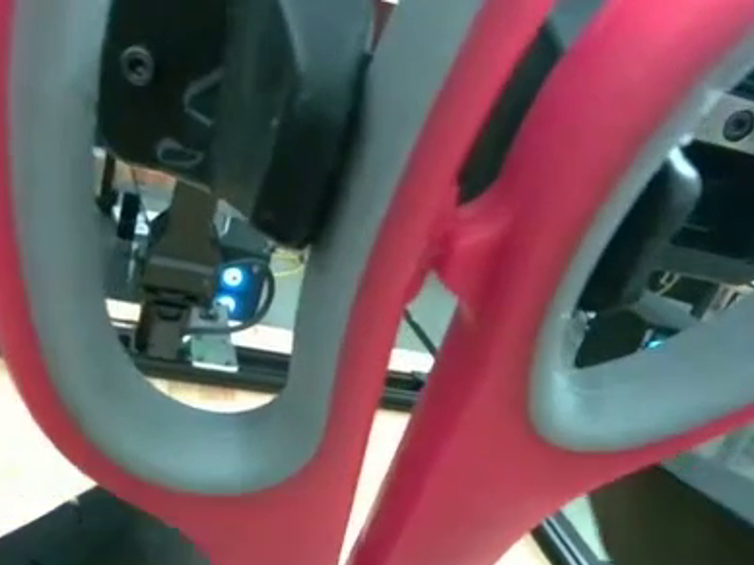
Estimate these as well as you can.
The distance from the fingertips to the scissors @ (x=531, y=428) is 2 in.
